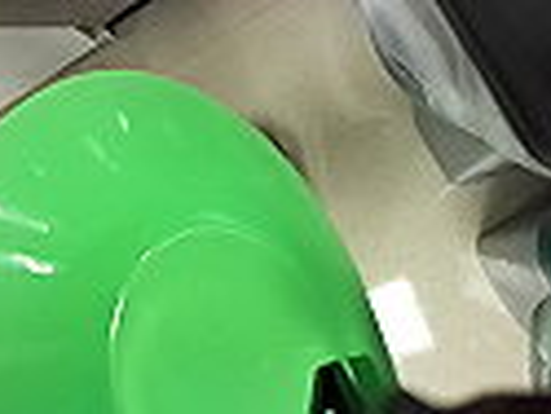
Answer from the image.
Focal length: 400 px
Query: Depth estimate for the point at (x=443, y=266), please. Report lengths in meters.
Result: Approximately 0.803 m.
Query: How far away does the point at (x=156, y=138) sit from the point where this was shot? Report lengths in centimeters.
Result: Approximately 18.8 cm.
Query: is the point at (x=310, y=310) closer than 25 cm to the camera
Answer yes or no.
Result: Yes.
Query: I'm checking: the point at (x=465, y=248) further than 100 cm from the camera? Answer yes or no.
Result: No.
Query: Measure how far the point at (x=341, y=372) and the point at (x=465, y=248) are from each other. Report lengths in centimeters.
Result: Approximately 75.5 cm.
